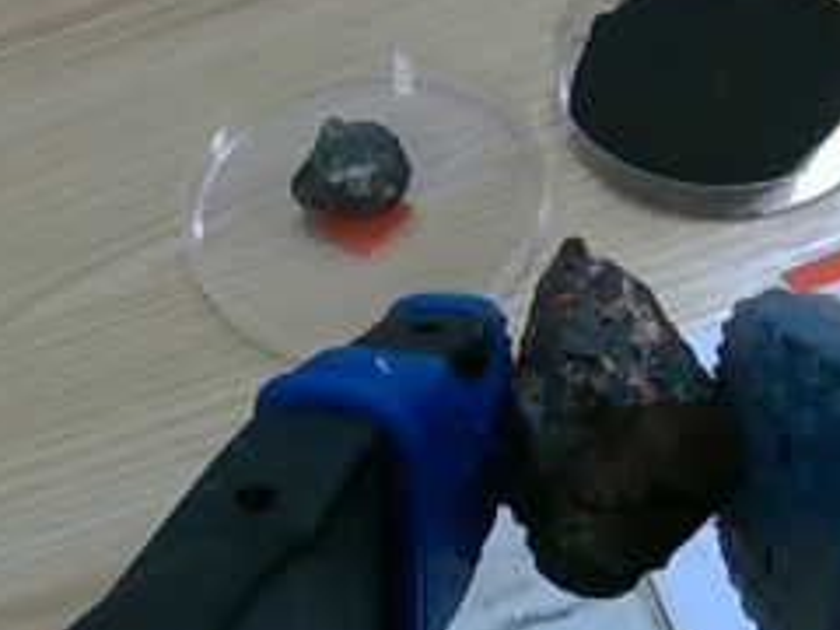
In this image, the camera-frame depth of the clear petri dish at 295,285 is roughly 0.340 m.
